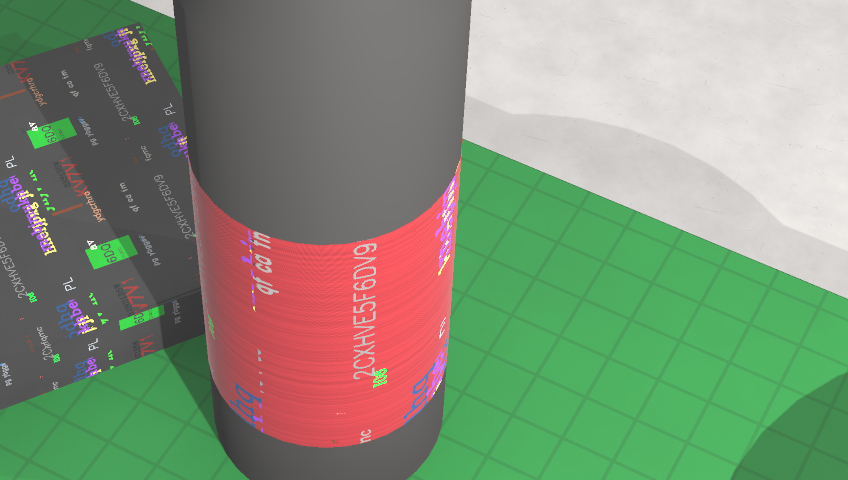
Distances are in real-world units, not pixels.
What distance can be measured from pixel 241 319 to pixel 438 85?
123 mm

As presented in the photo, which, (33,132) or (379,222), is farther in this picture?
(33,132)

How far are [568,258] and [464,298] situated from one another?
48mm

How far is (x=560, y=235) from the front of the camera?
792 millimetres

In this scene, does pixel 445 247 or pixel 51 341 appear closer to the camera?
pixel 445 247

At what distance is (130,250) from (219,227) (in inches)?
5.87

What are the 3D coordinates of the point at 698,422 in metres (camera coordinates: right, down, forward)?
(0.106, 0.070, 0.736)

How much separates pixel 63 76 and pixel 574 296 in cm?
23.2

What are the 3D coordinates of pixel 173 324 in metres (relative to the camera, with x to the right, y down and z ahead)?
(-0.097, 0.033, 0.741)

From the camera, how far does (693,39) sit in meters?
2.147

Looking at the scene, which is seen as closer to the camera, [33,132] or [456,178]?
[456,178]

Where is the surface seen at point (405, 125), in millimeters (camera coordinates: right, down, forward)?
(-5, -33, 556)

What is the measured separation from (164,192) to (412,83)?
0.241m

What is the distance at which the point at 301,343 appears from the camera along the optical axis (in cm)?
62.8

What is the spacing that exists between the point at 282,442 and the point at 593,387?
0.134 meters

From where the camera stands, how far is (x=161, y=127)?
2.570 ft

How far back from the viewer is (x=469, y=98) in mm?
2080

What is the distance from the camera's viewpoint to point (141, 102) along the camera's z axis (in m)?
0.792

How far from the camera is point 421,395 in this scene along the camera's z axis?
26.76 inches

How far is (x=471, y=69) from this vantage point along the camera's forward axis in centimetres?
210.7

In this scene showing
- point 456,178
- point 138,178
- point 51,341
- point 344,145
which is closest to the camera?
point 344,145

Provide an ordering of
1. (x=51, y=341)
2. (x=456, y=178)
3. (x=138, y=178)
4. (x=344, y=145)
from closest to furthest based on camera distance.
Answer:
(x=344, y=145)
(x=456, y=178)
(x=51, y=341)
(x=138, y=178)

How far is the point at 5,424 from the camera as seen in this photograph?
726 millimetres
